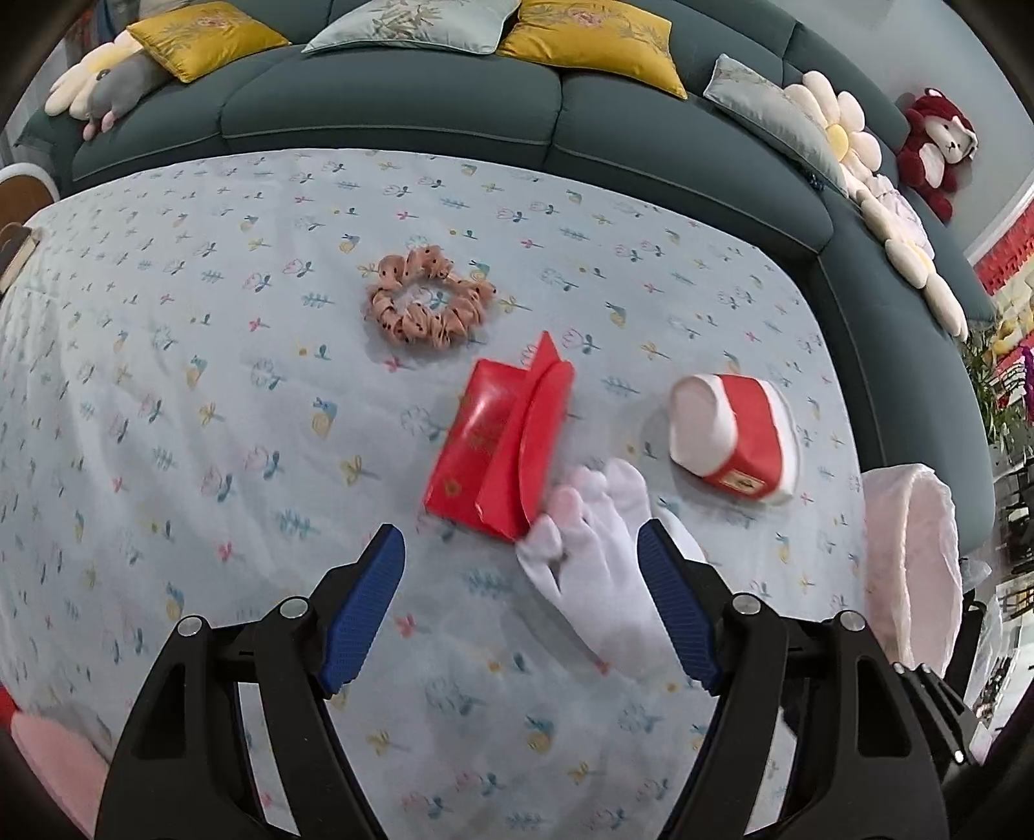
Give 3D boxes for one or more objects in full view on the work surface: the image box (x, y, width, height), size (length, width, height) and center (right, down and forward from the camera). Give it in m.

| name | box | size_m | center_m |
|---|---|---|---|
| red envelope | [424, 332, 151, 209] | [0.090, 0.049, 0.039] | [-0.006, 0.007, 0.186] |
| red and white container | [669, 374, 132, 130] | [0.086, 0.073, 0.046] | [0.130, 0.013, 0.209] |
| brown hair scrunchie | [368, 245, 128, 105] | [0.074, 0.066, 0.017] | [-0.056, -0.070, 0.223] |

